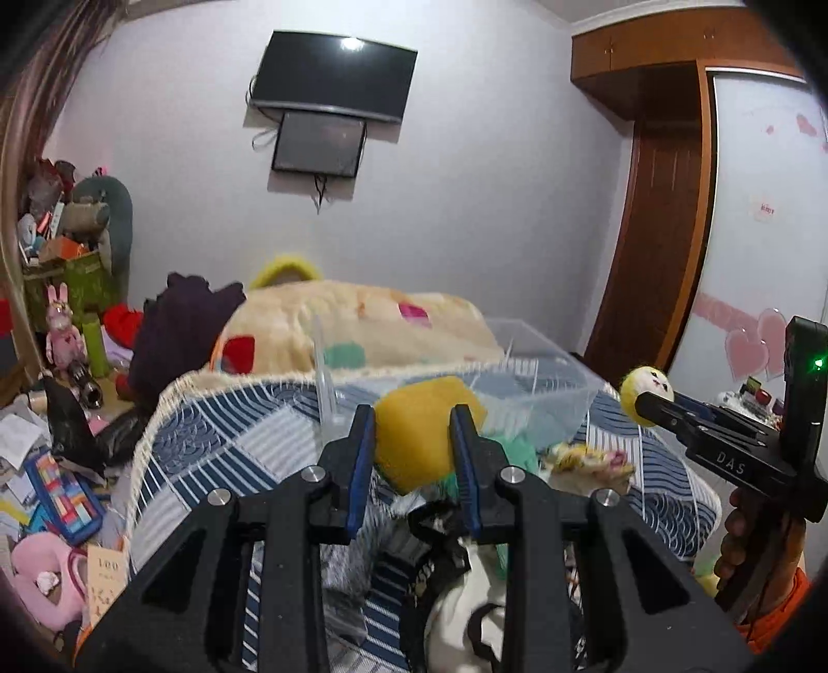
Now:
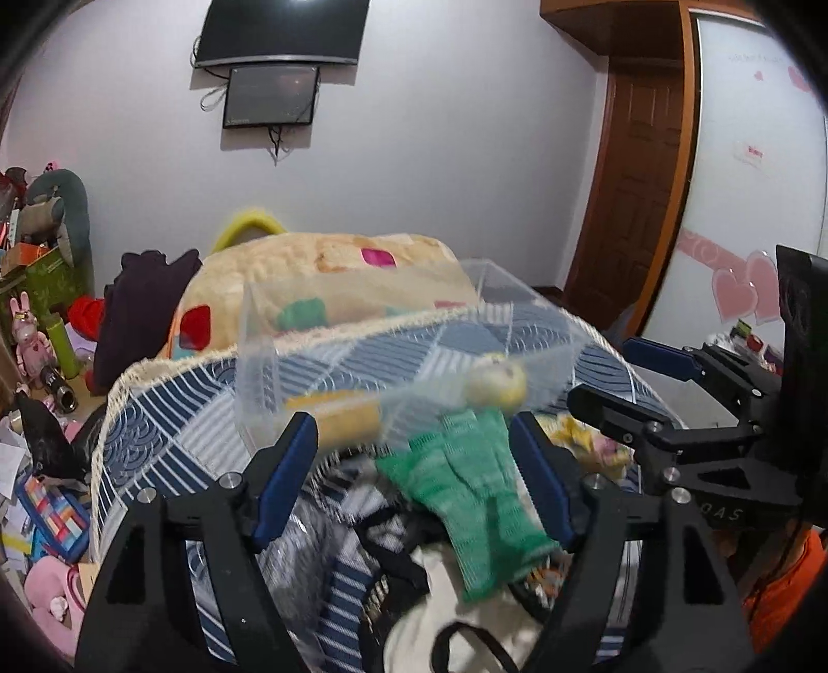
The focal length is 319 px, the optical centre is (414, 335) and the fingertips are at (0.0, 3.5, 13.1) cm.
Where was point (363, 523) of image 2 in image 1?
[414, 515]
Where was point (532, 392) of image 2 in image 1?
[552, 431]
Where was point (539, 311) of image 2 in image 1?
[561, 367]
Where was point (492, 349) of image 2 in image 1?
[518, 398]
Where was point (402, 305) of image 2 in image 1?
[435, 357]
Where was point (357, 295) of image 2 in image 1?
[394, 345]
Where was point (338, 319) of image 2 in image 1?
[378, 364]
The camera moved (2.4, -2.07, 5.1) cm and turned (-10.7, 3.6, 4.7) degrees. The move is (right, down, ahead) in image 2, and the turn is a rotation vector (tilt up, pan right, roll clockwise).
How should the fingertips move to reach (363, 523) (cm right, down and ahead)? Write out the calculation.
In image 1: (414, 515)
Lens distortion: large, but it has little effect on this depth
With the camera's turn undone = (414, 515) rotated by (10.7, -3.6, -4.7) degrees = (406, 444)
Parallax in y = 444 - 523 = -79 px
Pixels from centre = 444 - 335 = 109 px
Depth = (focal length * move down - pixels from centre * move ahead) / parallax = (319 * (-2.07) - 109 * 5.1) / (-79) = (-660.33 - 555.9) / (-79) = -1216.23 / (-79) = 15.4 cm
Right of the camera ~ -2.9 cm
Down from the camera ~ 10.5 cm
From the fingertips = (right, down, depth) - fingertips = (-2.9, 10.5, 15.4) - (0.0, 3.5, 13.1) = (-2.9, 7.0, 2.3) cm
Between the fingers? no
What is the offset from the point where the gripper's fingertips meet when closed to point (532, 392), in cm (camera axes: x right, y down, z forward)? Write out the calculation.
In image 1: (552, 431)
Lens distortion: too large to triangulate
Depth by eye ~ 23.6 cm
Right of the camera ~ 9.3 cm
Down from the camera ~ 4.5 cm
From the fingertips = (right, down, depth) - fingertips = (9.3, 4.5, 23.6) - (0.0, 3.5, 13.1) = (9.3, 1.0, 10.5) cm
Between the fingers? no
